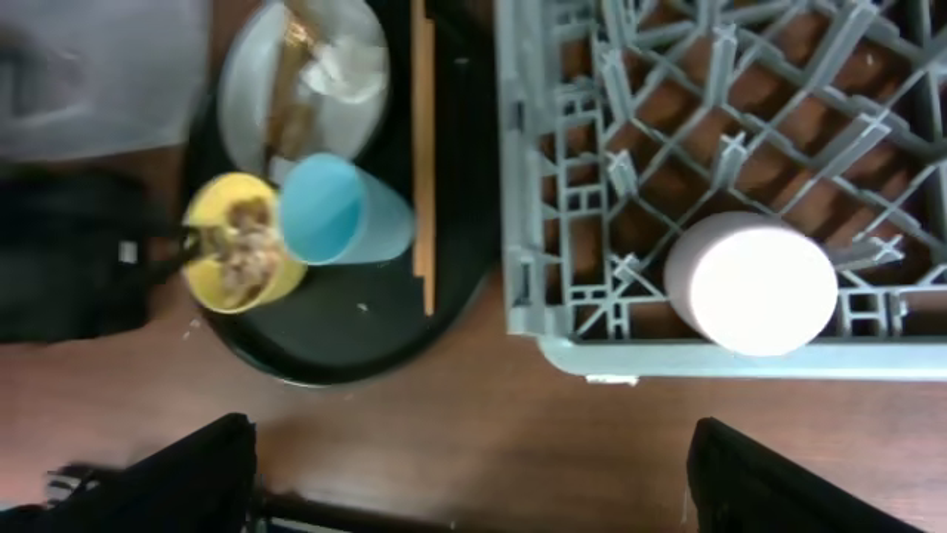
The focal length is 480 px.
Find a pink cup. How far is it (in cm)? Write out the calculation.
Location: (747, 282)
Opposite edges: (715, 342), (786, 224)
Size in the image = √((786 - 715)² + (342 - 224)²) = 138 px
Physical size ≈ 5.8 cm
Depth = focal length × physical size / size in the image = 480 × 5.8 / 138 = 20.2 cm
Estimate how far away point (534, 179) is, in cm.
27.3
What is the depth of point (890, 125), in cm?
25.9
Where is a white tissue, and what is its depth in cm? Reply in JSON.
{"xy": [348, 55], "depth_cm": 38.8}
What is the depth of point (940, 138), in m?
0.251
